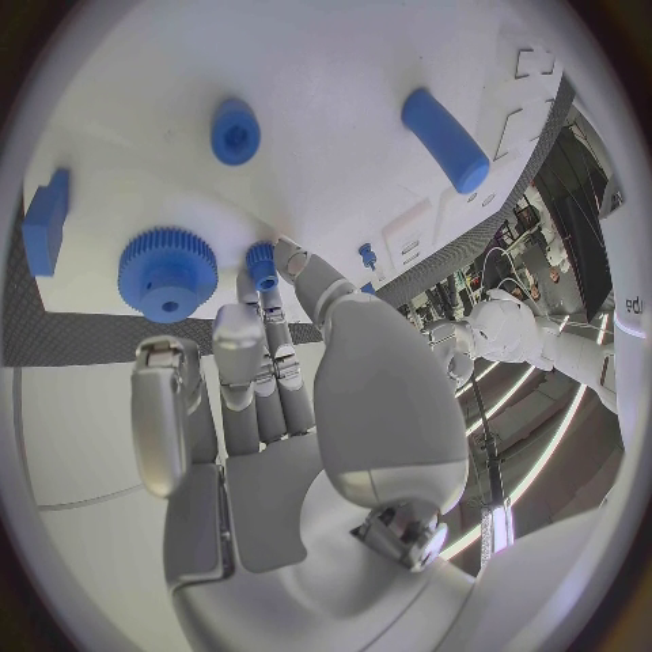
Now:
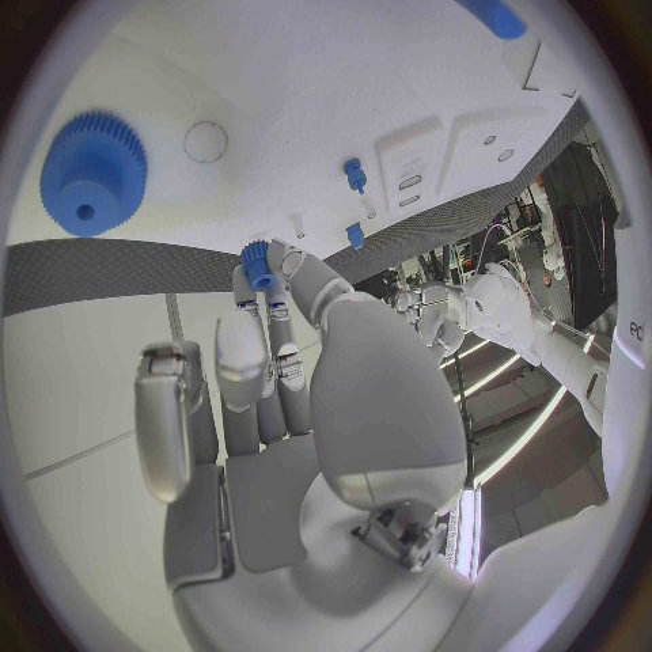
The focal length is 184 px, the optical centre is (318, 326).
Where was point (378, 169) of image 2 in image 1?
[384, 245]
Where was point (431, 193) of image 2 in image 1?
[428, 247]
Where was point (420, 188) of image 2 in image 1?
[419, 248]
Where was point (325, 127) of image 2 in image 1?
[345, 230]
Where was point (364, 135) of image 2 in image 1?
[373, 227]
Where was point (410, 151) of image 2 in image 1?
[409, 229]
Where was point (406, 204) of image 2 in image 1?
[409, 261]
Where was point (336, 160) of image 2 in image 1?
[352, 248]
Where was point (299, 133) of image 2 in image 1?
[327, 238]
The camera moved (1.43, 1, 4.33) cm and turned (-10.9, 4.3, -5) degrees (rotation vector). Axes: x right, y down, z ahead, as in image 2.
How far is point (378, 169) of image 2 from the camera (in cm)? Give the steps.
Same point in image 1: (384, 245)
Lens distortion: too large to triangulate
Depth by eye ≈ 13.4 cm
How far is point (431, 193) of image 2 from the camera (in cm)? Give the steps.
Same point in image 1: (428, 247)
Lens distortion: too large to triangulate
Depth by eye ≈ 18.5 cm
